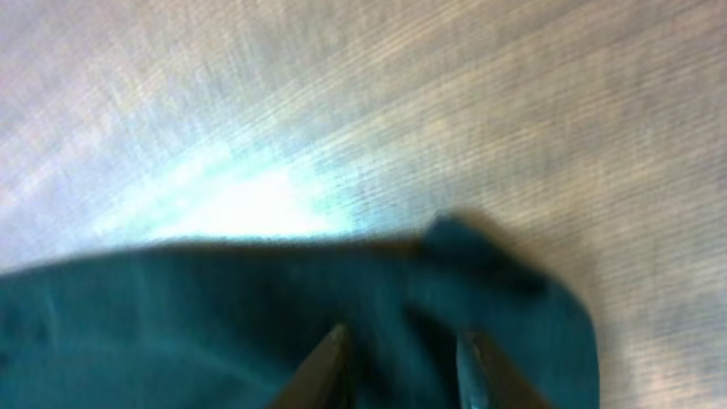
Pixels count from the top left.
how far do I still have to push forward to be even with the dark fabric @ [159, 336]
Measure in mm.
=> 74 millimeters
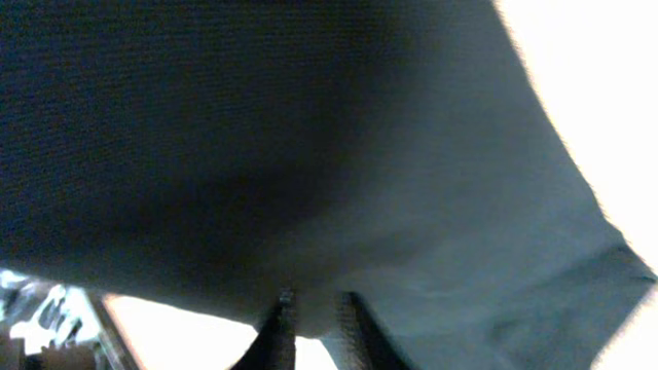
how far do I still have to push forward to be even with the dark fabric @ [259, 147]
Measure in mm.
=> 38 millimeters
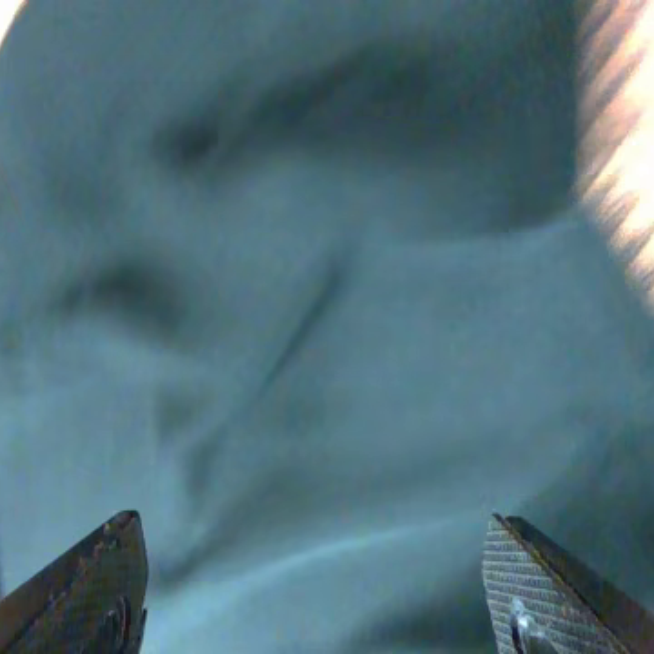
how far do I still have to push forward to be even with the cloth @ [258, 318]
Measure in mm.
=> 98 millimeters
